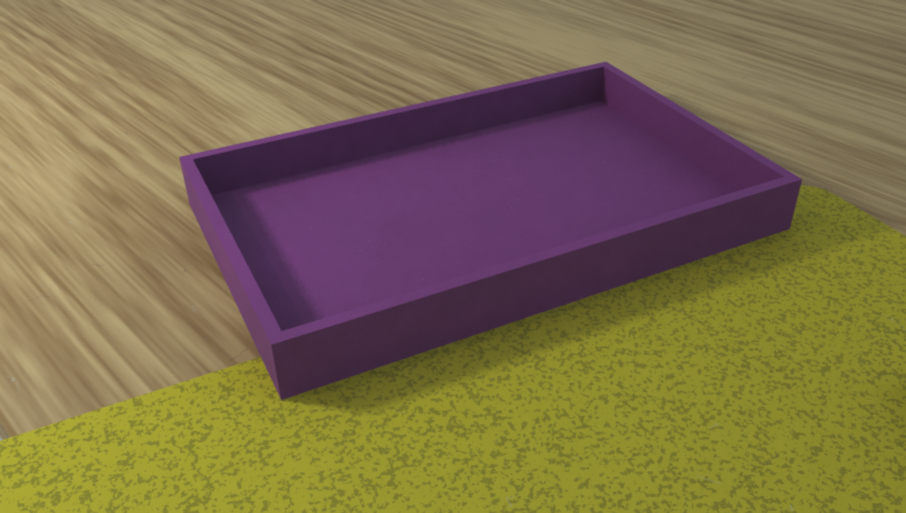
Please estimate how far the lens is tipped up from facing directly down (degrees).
55°

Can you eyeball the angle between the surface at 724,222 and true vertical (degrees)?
0°

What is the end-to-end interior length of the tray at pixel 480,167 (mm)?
215 mm

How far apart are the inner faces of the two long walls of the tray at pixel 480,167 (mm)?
131 mm

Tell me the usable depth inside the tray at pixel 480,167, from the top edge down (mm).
20 mm

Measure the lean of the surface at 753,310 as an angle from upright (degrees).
90°

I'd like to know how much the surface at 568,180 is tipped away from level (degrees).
0°

